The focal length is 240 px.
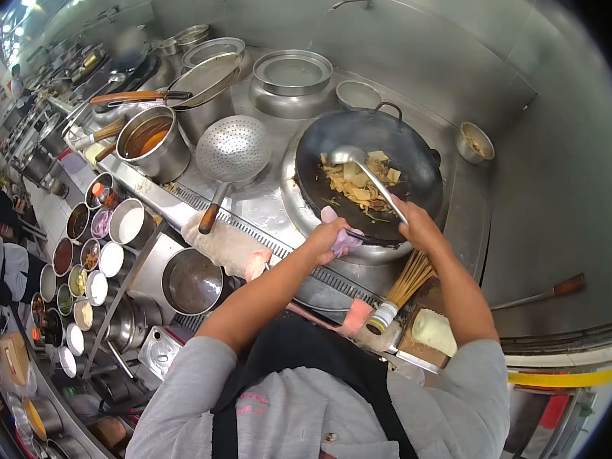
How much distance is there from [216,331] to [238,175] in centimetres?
52.2

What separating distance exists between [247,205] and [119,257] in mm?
456

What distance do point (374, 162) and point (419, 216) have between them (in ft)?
1.02

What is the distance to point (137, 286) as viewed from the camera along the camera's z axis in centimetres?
107.7

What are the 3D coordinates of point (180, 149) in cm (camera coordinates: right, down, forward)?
(-43.2, -28.3, 69.9)

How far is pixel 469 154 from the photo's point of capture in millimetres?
770

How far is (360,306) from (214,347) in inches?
16.04

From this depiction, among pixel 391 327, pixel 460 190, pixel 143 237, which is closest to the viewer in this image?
pixel 391 327

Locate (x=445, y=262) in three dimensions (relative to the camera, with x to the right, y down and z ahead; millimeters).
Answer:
(266, 60, 387)

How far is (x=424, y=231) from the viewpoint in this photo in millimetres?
435

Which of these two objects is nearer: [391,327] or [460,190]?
[391,327]

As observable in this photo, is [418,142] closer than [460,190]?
Yes

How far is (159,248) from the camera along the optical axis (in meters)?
1.19

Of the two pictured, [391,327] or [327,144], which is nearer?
[391,327]

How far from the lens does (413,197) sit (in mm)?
661

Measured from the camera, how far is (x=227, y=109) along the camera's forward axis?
2.405 ft

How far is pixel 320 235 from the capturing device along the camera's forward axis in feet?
1.55

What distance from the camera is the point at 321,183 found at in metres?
0.65

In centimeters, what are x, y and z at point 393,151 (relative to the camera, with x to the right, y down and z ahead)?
(29.2, -25.8, 71.2)

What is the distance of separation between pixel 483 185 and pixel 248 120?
0.96 m

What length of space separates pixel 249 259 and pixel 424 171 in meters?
0.59

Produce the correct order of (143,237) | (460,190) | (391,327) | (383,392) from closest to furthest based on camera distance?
(383,392) → (391,327) → (143,237) → (460,190)

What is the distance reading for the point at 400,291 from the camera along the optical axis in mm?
582
